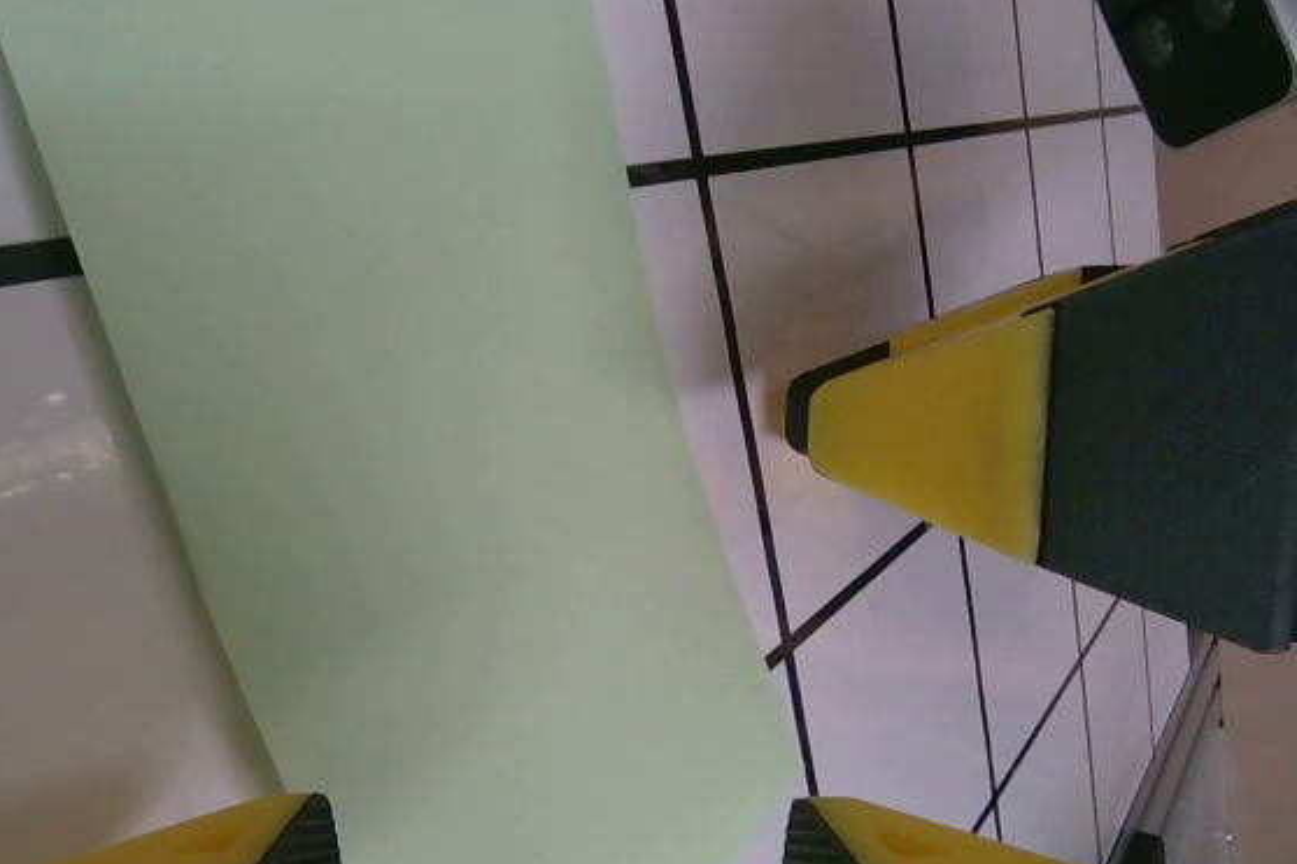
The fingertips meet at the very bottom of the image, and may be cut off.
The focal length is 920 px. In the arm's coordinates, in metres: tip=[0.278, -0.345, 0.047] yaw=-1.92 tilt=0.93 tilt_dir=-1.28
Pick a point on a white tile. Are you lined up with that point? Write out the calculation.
White tile: pixel (781, 15)
Spot straight below the gripper: (346, 773)
Offset right in the image: about 0.103 m
Offset up in the image: about 0.143 m
Image right, in the arm's axes = (cos(yaw), sin(yaw)) = (cos(-1.92), sin(-1.92)) = (-0.342, -0.940)
Image up, in the arm's axes = (-sin(yaw), cos(yaw)) = (0.940, -0.342)
Move = offset right * image right + offset up * image up = 0.103 * (-0.342, -0.940) + 0.143 * (0.940, -0.342) = (0.099, -0.146) m
Goal = tip + move = (0.278, -0.345) + (0.099, -0.146) = (0.377, -0.491) m
Distance to move = sqrt(0.099^2 + (-0.146)^2) = 0.176 m
Lined up (within 0.02 m)? 0.176 >= 0.02, so no
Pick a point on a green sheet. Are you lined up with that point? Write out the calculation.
Green sheet: pixel (331, 154)
Spot straight below the gripper: (346, 773)
Offset right in the image: about -0.005 m
Offset up in the image: about 0.080 m
Image right, in the arm's axes = (cos(yaw), sin(yaw)) = (cos(-1.92), sin(-1.92)) = (-0.342, -0.940)
Image up, in the arm's axes = (-sin(yaw), cos(yaw)) = (0.940, -0.342)
Move = offset right * image right + offset up * image up = -0.005 * (-0.342, -0.940) + 0.080 * (0.940, -0.342) = (0.077, -0.023) m
Goal = tip + move = (0.278, -0.345) + (0.077, -0.023) = (0.355, -0.368) m
Distance to move = sqrt(0.077^2 + (-0.023)^2) = 0.080 m
Lined up (within 0.02 m)? 0.080 >= 0.02, so no
